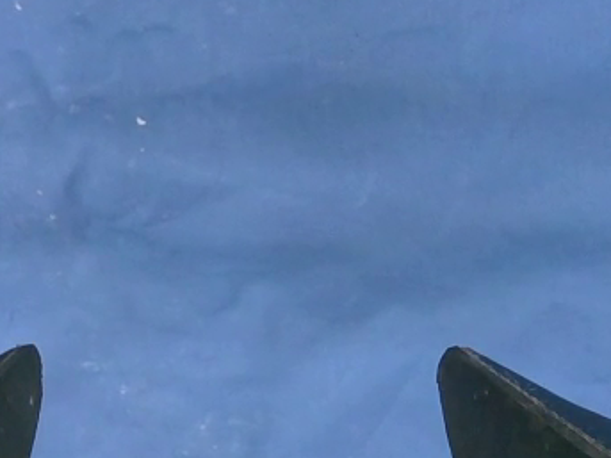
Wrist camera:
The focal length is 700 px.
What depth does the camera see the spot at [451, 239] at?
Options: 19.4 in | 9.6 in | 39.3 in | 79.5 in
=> 9.6 in
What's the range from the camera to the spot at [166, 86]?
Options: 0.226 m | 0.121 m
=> 0.226 m
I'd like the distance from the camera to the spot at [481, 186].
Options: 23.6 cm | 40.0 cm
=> 23.6 cm
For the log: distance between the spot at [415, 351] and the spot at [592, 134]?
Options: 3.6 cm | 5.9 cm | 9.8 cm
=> 9.8 cm
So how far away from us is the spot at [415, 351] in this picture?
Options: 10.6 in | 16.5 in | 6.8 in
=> 10.6 in
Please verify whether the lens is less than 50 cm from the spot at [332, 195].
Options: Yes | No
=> Yes
